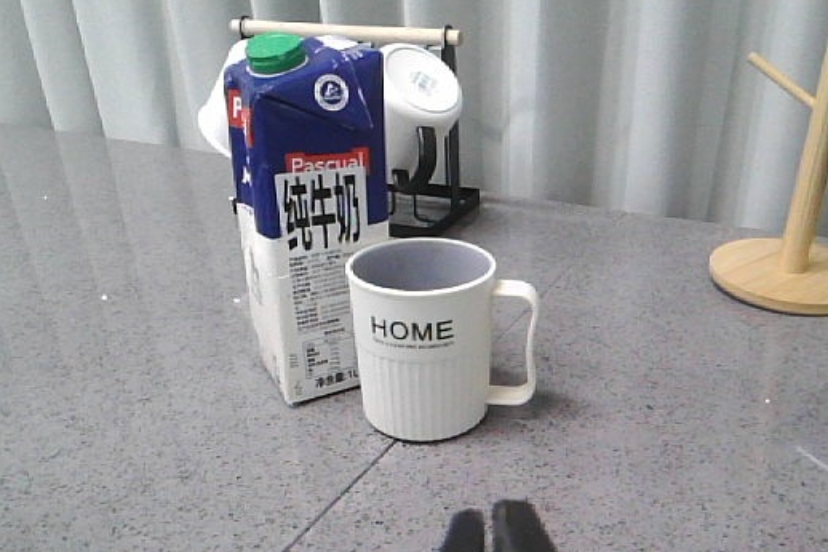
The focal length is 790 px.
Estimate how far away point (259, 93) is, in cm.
39.2
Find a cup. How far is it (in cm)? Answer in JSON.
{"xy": [400, 300], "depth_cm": 40.2}
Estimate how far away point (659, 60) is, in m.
0.756
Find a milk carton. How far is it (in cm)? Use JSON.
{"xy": [301, 96], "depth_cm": 40.3}
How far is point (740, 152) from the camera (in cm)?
78.1
